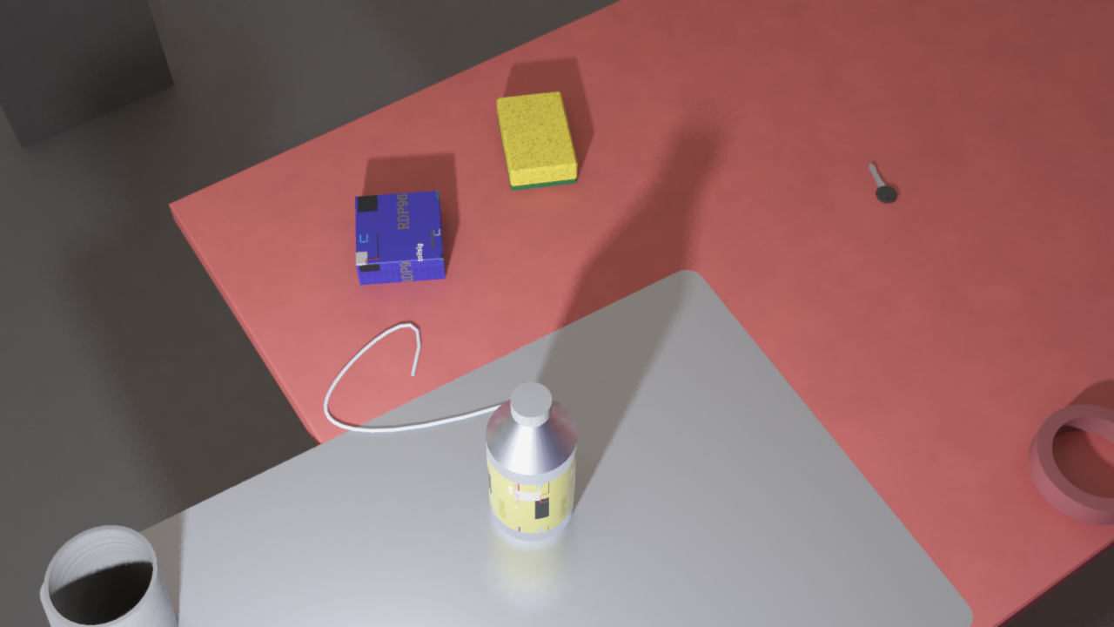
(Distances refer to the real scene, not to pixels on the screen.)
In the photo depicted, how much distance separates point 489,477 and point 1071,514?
0.479 metres

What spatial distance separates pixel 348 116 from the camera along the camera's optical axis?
8.274ft

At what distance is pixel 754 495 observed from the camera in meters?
1.063

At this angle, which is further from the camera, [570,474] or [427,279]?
[427,279]

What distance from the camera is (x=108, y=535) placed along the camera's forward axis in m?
0.920

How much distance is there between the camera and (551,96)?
4.210 ft

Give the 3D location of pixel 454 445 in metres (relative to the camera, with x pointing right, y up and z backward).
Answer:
(-0.087, -0.112, -1.087)

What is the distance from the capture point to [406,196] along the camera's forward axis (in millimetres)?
1202

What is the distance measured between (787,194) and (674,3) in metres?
0.287

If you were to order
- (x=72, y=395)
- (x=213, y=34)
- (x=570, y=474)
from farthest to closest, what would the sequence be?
1. (x=213, y=34)
2. (x=72, y=395)
3. (x=570, y=474)

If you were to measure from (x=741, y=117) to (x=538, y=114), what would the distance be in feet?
0.689

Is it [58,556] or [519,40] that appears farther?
[519,40]

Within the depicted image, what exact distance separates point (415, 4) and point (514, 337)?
5.629 feet

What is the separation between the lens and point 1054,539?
1.044 meters

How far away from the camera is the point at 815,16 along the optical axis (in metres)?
1.396

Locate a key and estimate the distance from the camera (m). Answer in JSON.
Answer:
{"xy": [882, 189], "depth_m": 1.252}

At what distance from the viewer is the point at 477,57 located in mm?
2619

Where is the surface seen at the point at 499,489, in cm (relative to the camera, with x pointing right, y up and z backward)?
(-4.4, -13.5, -98.5)
